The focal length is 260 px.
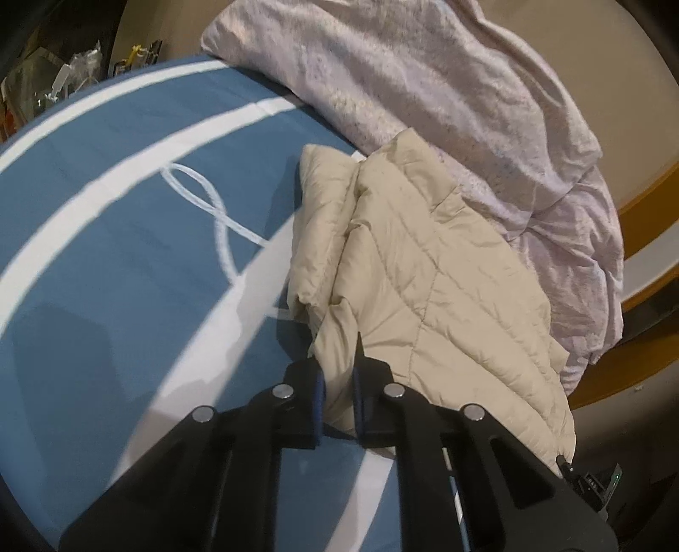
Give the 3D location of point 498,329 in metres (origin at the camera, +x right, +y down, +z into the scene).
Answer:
(0.150, 0.049, 0.208)

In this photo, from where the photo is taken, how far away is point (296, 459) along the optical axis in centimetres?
12.5

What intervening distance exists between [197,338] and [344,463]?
0.395ft

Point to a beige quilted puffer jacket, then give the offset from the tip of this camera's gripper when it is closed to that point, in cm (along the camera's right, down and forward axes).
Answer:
(429, 272), offset (7.3, -3.9, 7.0)

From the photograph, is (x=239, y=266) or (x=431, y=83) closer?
(x=239, y=266)

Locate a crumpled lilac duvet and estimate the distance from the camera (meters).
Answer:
(446, 85), 0.263 meters

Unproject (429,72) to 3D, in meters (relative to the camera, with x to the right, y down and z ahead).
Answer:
(0.124, -0.280, 0.259)

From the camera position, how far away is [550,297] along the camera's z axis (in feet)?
1.277

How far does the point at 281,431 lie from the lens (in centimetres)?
6.3

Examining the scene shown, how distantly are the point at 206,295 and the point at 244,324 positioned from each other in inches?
1.14

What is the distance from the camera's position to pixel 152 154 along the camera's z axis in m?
0.150

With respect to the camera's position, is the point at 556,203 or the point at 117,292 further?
the point at 556,203

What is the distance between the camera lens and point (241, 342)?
0.462 ft

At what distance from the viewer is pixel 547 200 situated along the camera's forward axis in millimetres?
337

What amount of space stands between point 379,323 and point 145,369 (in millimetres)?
135

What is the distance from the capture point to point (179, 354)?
11.7cm

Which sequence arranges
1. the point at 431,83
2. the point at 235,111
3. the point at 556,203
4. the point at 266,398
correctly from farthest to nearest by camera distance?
the point at 556,203, the point at 431,83, the point at 235,111, the point at 266,398

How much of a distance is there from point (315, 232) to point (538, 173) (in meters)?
0.381

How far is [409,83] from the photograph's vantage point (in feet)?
0.877
